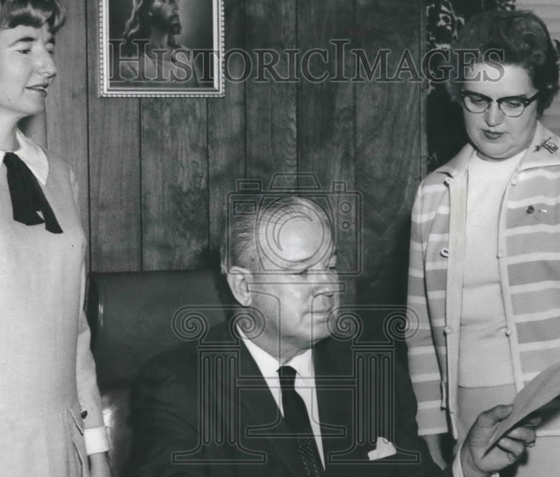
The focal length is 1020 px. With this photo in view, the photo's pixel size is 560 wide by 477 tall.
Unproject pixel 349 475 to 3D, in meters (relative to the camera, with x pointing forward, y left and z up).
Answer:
(2.01, -0.14, -0.47)

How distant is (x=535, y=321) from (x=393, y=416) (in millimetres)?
420

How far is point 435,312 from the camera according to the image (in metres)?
2.41

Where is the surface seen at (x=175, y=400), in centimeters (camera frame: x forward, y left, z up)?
(190, 19, -30)

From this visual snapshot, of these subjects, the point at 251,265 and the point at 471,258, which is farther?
the point at 471,258

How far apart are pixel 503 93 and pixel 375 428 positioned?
0.81 meters

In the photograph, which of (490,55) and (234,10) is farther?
(234,10)

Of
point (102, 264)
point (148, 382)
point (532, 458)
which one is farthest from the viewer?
point (102, 264)

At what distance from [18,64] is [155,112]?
1166mm

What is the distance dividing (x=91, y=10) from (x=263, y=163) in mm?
708

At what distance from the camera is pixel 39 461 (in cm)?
199

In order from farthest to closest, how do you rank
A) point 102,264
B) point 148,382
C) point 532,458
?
point 102,264
point 532,458
point 148,382

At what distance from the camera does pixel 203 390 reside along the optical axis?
6.28ft

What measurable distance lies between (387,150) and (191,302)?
1177 mm

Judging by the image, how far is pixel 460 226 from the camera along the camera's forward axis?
2.40m

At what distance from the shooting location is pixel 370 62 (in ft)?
11.1

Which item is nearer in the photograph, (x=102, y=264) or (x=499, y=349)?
(x=499, y=349)

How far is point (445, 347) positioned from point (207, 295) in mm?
589

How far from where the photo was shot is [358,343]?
3.23 m

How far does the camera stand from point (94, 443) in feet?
6.99

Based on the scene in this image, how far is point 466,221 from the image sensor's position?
2.42 meters

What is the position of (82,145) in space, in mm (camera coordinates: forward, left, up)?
(3143, 603, 283)

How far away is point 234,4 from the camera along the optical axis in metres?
3.23
